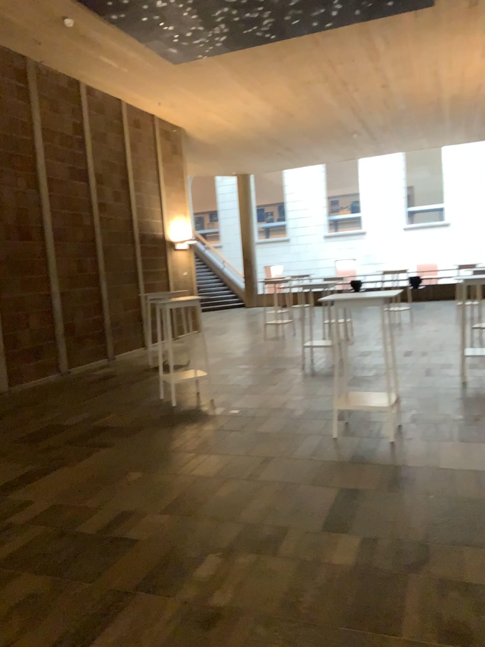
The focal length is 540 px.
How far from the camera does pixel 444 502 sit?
10.5ft

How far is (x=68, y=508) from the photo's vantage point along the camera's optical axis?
350cm

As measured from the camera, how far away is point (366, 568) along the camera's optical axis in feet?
8.38

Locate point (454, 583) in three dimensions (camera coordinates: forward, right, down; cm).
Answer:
(240, 94, 116)

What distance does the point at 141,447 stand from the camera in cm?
457

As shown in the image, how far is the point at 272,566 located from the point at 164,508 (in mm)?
977

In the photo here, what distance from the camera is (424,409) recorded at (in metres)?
4.95

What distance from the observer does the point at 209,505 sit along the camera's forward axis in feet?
11.0

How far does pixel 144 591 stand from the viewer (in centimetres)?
252

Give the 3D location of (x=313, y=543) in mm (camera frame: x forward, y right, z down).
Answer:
(2816, 363, 1154)

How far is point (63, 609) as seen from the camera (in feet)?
7.97

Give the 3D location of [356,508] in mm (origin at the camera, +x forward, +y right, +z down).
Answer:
(3184, 663, 1097)

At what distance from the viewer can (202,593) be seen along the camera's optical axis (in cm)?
246

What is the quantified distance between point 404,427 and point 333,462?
0.97 m
